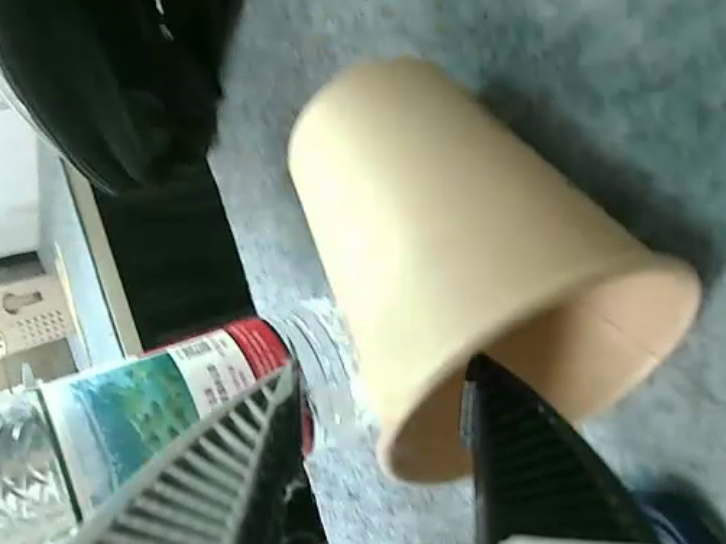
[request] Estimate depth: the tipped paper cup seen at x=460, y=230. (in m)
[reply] About 0.132 meters.
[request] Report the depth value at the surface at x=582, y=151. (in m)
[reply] About 0.168 meters.
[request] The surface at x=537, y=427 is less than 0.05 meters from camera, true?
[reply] No.
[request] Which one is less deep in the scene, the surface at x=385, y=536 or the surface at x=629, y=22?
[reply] The surface at x=629, y=22.
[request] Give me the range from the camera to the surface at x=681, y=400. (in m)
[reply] About 0.160 meters.
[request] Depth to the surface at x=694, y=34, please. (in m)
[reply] About 0.134 meters.
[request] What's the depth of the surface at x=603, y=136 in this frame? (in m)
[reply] About 0.161 meters.
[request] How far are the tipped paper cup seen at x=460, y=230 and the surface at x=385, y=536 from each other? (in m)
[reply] About 0.259 meters.
